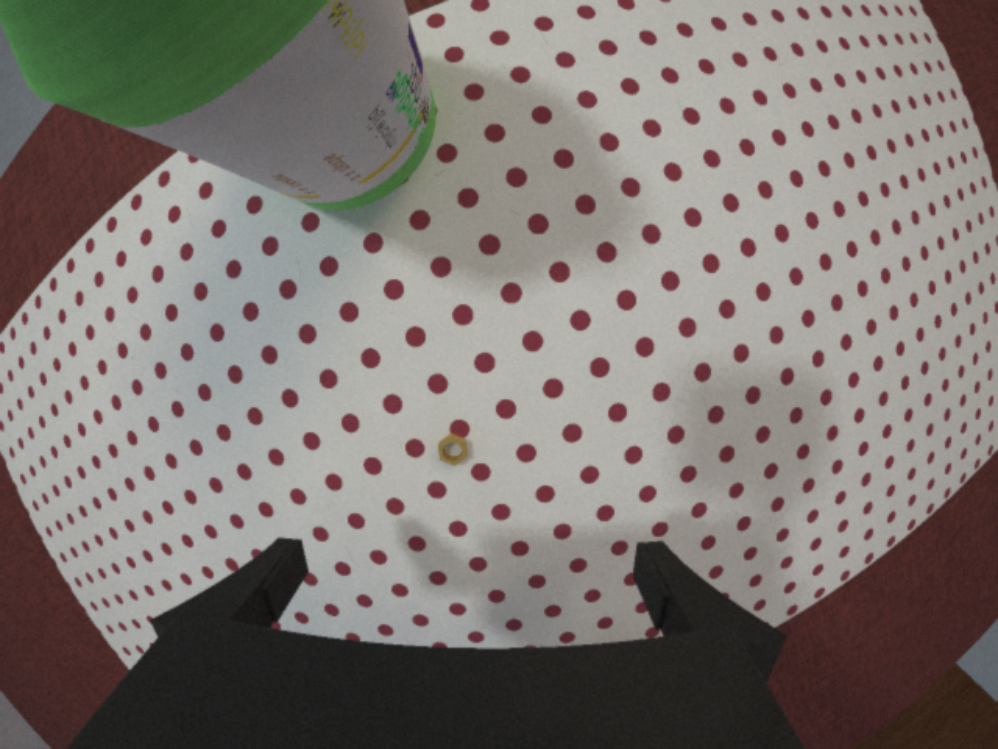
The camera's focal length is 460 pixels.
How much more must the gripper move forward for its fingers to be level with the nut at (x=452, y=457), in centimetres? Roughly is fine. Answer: In the gripper's forward direction, the gap from the tips to the nut at (x=452, y=457) measures 5 cm.
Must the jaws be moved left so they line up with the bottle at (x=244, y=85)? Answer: Yes.
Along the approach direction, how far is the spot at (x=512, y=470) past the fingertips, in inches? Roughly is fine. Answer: The remaining forward travel before the fingers are even with the spot at (x=512, y=470) is 2 in.
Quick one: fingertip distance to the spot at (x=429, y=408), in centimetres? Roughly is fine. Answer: From the fingertips, the distance to the spot at (x=429, y=408) comes to 6 cm.
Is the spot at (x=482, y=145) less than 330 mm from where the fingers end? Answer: Yes.
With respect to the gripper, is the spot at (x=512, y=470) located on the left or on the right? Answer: The side of the gripper that the spot at (x=512, y=470) is on is the right.
